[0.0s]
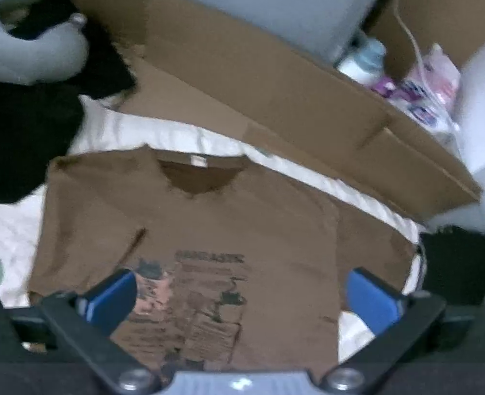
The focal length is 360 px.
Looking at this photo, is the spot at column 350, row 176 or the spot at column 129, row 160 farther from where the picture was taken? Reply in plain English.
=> Looking at the spot at column 350, row 176 and the spot at column 129, row 160, the one further back is the spot at column 350, row 176.
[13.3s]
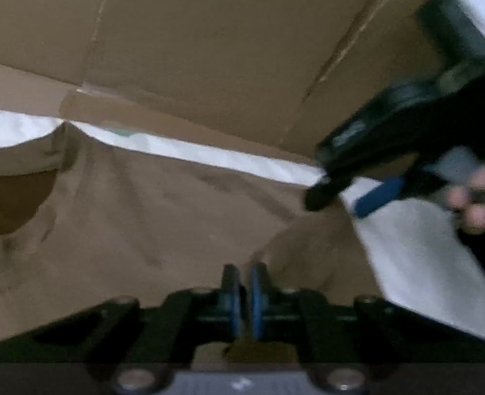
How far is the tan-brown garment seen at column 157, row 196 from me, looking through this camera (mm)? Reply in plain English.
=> The camera is separated from the tan-brown garment seen at column 157, row 196 by 231 millimetres.
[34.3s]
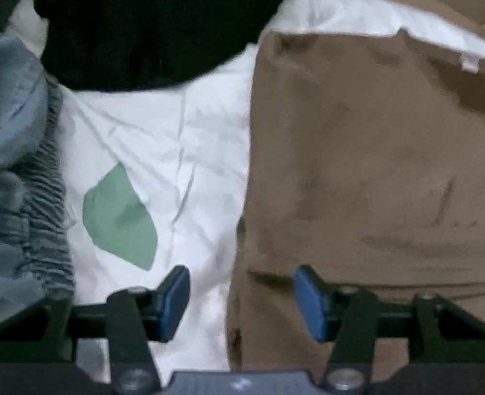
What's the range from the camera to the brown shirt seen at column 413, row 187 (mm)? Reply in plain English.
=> The camera sees the brown shirt seen at column 413, row 187 at a depth of 272 millimetres.
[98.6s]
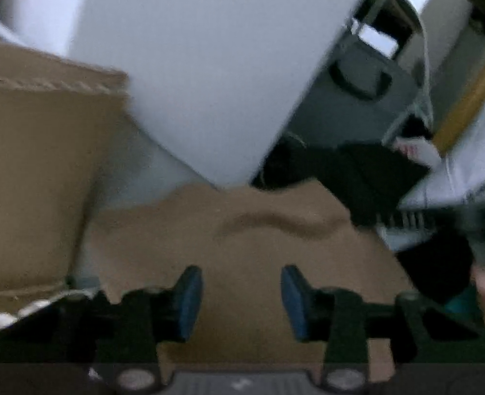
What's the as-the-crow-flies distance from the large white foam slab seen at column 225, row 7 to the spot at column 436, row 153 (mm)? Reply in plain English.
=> The large white foam slab seen at column 225, row 7 and the spot at column 436, row 153 sit about 814 millimetres from each other.
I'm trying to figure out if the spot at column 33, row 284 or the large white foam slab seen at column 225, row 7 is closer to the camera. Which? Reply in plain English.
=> Of the spot at column 33, row 284 and the large white foam slab seen at column 225, row 7, the shallower in depth is the large white foam slab seen at column 225, row 7.
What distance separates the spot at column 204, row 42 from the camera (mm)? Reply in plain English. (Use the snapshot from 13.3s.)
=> The depth at the spot at column 204, row 42 is 287 millimetres.
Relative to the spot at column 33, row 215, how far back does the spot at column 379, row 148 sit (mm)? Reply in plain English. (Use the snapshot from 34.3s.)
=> Along the depth axis, the spot at column 379, row 148 lies beyond the spot at column 33, row 215 by 84 millimetres.
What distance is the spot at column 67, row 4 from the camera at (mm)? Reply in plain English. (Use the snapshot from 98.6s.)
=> The spot at column 67, row 4 appears at a camera distance of 156 millimetres.
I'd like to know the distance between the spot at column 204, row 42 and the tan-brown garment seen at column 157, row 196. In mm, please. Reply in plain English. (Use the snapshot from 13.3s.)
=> The estimated distance from the tan-brown garment seen at column 157, row 196 to the spot at column 204, row 42 is 146 millimetres.
